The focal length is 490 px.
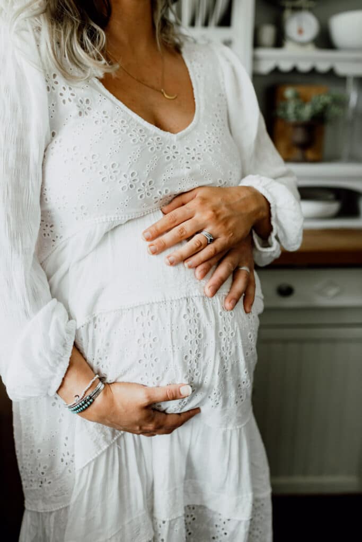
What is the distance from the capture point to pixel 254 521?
39.9 inches

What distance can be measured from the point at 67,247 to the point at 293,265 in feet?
2.66

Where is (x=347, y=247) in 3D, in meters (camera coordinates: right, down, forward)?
(0.47, -0.07, 1.37)

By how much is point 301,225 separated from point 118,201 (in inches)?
15.2

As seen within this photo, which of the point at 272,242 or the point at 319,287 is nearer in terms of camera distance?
the point at 272,242

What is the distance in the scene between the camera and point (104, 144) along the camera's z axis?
758 mm

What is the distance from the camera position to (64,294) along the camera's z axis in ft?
2.64

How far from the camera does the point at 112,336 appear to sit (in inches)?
30.2

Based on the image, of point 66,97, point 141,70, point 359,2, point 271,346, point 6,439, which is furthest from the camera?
point 359,2

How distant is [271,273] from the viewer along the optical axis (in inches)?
55.8

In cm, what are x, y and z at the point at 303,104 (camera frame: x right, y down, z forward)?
(44, -60, 174)

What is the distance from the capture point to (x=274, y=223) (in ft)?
3.15

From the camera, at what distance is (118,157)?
2.52 ft

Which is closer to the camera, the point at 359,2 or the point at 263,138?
the point at 263,138

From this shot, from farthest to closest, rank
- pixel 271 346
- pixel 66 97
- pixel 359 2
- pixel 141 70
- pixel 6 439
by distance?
pixel 359 2
pixel 271 346
pixel 6 439
pixel 141 70
pixel 66 97

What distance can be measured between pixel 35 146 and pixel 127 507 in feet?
2.02

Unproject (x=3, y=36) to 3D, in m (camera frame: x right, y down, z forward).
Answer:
(-0.26, -0.34, 0.71)

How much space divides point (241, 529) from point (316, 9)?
1.76 metres

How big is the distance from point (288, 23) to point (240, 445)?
4.73 ft

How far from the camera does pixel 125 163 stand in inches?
30.3

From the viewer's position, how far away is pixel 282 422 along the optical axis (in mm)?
1588

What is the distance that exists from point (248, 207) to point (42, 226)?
0.37 metres

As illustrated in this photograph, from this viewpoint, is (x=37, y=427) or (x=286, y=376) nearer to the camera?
(x=37, y=427)
